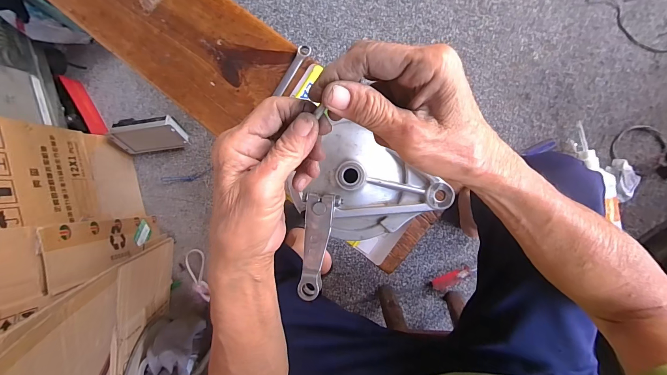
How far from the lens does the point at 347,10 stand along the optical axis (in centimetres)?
76.7

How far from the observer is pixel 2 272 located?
41.9 cm

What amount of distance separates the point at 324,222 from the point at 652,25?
0.898m

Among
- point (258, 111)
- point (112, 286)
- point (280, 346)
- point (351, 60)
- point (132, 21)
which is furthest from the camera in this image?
point (112, 286)

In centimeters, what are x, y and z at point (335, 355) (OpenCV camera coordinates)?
(0.3, 21.1, 39.1)

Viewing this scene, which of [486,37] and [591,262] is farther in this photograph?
[486,37]

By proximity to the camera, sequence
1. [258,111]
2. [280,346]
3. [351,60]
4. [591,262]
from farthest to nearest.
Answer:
[280,346]
[591,262]
[258,111]
[351,60]

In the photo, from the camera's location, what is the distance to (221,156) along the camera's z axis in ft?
0.666

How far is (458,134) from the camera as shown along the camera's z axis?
7.17 inches

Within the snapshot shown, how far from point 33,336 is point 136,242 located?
1.153 feet

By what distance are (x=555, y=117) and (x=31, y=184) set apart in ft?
3.664

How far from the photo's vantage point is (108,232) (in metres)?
0.650

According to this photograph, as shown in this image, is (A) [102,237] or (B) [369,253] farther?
(A) [102,237]

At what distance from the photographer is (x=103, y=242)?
2.055 ft

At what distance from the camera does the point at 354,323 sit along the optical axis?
0.414 metres

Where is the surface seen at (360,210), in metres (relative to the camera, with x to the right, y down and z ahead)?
(0.028, 0.024, 0.320)

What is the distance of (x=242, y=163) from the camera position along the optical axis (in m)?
0.204

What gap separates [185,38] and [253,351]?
14.93 inches

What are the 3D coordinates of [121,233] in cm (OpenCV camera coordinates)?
(-46.9, 10.2, 68.9)

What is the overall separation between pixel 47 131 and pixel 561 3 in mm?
1169

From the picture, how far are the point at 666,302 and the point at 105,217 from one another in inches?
37.95

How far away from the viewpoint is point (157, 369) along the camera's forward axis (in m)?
0.716

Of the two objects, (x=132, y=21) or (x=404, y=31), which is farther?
(x=404, y=31)
